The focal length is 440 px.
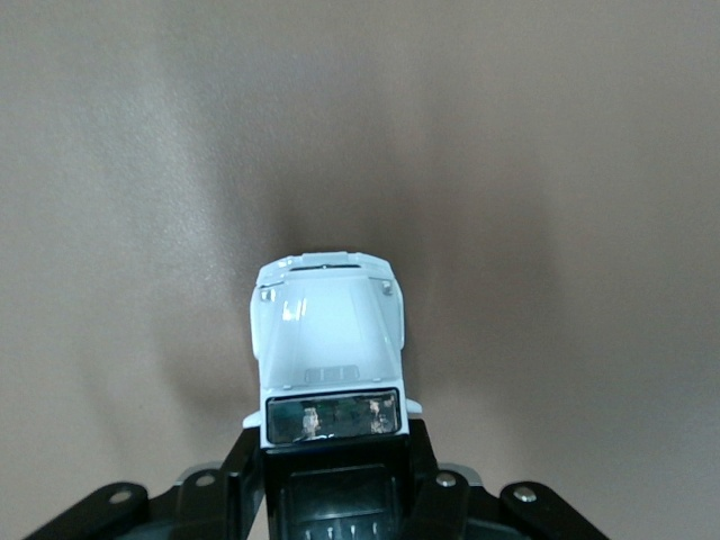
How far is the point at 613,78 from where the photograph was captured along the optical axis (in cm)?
16.5

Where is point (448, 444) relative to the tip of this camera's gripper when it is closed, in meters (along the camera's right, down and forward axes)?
(0.045, 0.007, 0.014)

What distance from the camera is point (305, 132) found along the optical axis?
15.3 cm

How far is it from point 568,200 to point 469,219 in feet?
0.134

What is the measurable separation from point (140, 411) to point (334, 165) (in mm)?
115

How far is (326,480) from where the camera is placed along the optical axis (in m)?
0.126

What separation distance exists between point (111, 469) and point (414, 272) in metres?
0.135

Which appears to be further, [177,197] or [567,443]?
[567,443]

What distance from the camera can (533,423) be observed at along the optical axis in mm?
182

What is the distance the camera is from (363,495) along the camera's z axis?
0.415 feet

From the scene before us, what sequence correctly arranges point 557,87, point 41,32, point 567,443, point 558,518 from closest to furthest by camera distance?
1. point 558,518
2. point 41,32
3. point 557,87
4. point 567,443

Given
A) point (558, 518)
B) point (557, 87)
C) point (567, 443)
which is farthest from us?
point (567, 443)

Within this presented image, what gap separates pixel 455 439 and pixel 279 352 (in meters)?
0.088

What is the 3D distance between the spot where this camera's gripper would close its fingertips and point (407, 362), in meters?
0.040

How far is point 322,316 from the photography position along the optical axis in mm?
138

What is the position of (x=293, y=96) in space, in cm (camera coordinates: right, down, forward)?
(-2.4, -6.2, 15.1)

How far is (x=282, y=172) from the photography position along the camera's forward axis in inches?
6.06

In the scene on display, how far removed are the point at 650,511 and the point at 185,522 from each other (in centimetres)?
20.5

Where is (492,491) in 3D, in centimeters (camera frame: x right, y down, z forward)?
(5.5, 9.2, 18.5)

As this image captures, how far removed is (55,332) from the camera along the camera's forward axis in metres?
0.151

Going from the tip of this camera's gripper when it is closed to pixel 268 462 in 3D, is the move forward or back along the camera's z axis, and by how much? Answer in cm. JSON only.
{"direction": "back", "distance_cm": 3.9}

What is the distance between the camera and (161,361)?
0.158 meters

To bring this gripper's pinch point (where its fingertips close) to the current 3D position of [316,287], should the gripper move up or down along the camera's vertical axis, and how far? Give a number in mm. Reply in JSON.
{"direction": "up", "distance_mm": 58}

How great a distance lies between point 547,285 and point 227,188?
127mm

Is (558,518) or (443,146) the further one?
(443,146)

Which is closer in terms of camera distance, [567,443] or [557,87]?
[557,87]

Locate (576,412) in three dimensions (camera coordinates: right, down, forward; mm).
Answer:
(90, 58, 184)
